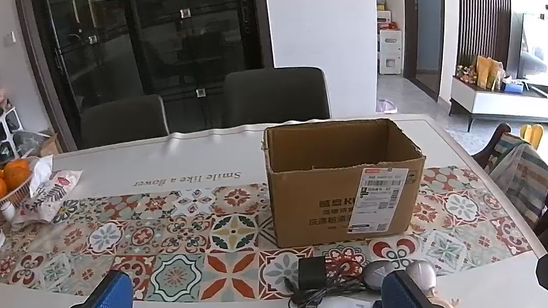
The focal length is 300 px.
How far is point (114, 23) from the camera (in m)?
1.517
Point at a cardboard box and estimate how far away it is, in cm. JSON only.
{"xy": [340, 179], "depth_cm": 40.7}
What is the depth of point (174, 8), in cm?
146.9
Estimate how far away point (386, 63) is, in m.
3.424
